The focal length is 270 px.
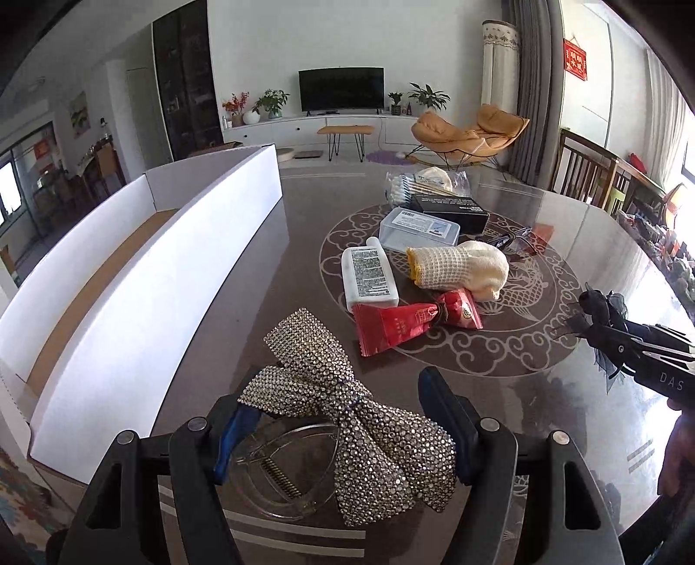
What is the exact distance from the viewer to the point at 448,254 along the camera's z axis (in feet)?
0.794

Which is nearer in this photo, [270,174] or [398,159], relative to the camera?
[270,174]

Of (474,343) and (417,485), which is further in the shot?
(474,343)

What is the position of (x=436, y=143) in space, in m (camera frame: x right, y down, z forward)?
(0.679, -1.117, 1.558)

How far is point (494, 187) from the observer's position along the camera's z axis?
0.497 meters

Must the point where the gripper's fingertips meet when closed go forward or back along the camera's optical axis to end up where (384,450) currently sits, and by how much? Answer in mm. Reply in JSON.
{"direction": "back", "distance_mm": 55}

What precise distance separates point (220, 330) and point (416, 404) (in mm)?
190

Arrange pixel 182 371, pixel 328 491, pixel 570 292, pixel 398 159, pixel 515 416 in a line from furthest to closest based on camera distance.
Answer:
pixel 398 159 → pixel 570 292 → pixel 182 371 → pixel 515 416 → pixel 328 491

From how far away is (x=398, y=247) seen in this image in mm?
309

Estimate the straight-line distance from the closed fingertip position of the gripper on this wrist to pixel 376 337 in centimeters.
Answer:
7.9

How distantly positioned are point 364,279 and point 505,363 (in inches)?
6.17

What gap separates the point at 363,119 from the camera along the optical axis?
225.6cm

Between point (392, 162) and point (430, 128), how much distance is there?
17.71 inches

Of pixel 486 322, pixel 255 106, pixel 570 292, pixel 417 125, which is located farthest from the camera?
pixel 255 106

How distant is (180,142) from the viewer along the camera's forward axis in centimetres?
249.6

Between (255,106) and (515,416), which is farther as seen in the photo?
(255,106)

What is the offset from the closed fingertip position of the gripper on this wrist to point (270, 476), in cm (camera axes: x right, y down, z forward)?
(-4.8, 8.4, 2.0)

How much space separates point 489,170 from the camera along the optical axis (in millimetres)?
2056

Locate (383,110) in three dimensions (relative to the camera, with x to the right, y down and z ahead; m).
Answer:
(0.459, -2.050, 2.304)

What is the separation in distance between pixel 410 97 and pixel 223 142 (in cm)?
215.2

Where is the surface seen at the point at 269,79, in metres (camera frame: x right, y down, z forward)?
(-0.781, -2.439, 2.094)

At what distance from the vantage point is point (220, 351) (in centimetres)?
22.3

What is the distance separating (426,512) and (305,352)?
0.452 ft

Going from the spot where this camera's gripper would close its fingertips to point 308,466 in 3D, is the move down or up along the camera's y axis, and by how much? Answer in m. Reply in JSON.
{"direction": "down", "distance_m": 0.076}

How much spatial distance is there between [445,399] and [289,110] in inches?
125.70

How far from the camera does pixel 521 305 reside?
247 millimetres

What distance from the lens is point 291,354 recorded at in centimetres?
10.1
